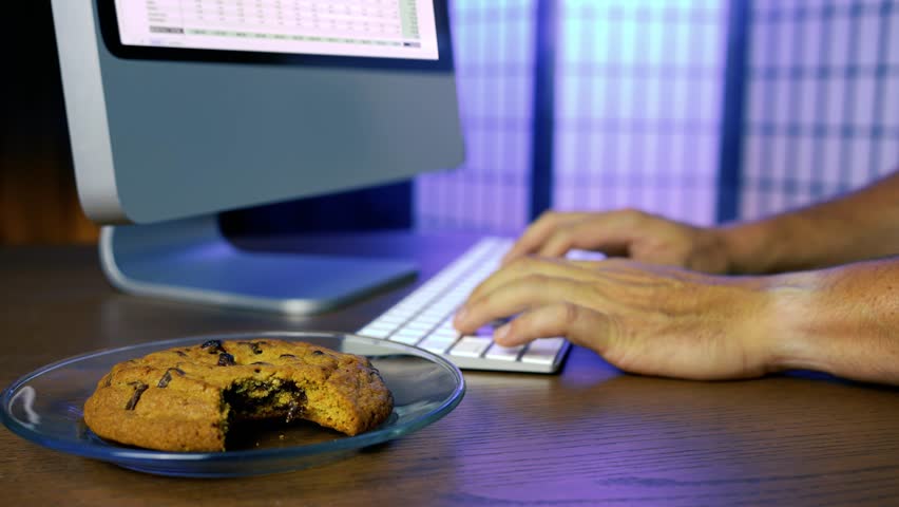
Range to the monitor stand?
78.3 cm from the camera.

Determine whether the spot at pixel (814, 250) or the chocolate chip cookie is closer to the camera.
It looks like the chocolate chip cookie is nearer.

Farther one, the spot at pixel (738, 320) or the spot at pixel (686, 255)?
My answer is the spot at pixel (686, 255).

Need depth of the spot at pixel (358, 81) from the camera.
The camera is 75.5 cm from the spot at pixel (358, 81).

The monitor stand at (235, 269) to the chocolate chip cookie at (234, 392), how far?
approx 32.3 cm

